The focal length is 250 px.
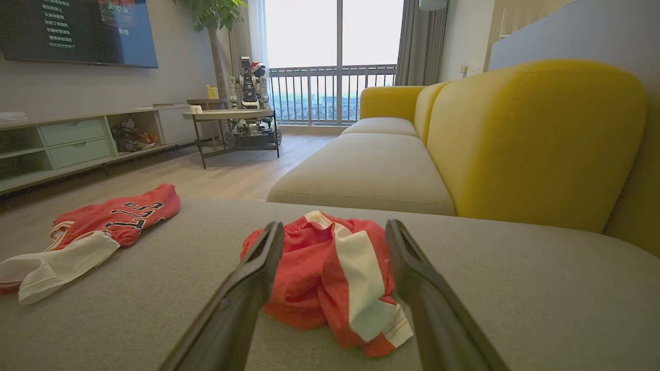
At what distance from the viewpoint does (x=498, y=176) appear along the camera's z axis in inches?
23.07

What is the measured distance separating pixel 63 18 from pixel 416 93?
3.06 m

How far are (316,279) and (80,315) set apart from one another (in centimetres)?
29.4

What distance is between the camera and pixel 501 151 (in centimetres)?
56.7

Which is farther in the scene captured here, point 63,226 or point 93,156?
point 93,156

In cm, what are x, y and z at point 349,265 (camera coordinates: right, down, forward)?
(1.7, 5.3, 22.7)

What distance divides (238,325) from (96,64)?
3057 millimetres

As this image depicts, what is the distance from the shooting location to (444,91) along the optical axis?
1.30 meters

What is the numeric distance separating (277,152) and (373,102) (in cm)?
123.0

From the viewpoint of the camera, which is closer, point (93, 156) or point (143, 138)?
point (93, 156)

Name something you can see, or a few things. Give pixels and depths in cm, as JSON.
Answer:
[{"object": "shorts", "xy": [309, 278], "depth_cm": 23.7}]

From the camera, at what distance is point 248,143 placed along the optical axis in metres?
3.00

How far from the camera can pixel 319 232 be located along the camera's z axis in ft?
0.92

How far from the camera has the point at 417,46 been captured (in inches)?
128.21

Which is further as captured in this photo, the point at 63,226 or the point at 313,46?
the point at 313,46

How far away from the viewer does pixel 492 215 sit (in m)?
0.62

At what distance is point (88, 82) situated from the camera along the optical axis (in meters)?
2.06

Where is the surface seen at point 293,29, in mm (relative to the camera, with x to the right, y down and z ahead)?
(-562, -2694, 3815)
